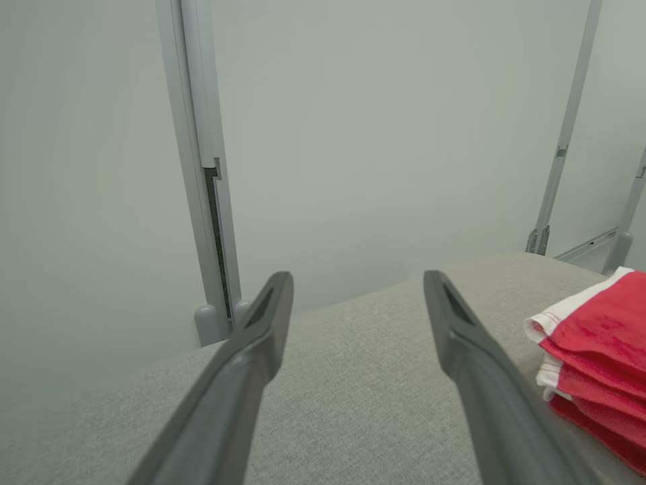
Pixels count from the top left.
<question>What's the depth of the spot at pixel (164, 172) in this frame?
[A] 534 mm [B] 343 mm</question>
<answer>A</answer>
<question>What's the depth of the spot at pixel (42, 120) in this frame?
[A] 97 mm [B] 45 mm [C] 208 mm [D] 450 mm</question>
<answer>D</answer>
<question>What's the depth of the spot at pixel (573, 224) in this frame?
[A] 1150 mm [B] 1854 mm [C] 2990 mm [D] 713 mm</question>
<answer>A</answer>
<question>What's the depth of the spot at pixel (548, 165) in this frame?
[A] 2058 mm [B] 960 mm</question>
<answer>B</answer>
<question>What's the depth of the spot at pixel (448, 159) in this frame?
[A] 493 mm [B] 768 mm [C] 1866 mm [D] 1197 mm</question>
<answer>B</answer>
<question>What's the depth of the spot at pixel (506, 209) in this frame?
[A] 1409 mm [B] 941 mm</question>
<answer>B</answer>
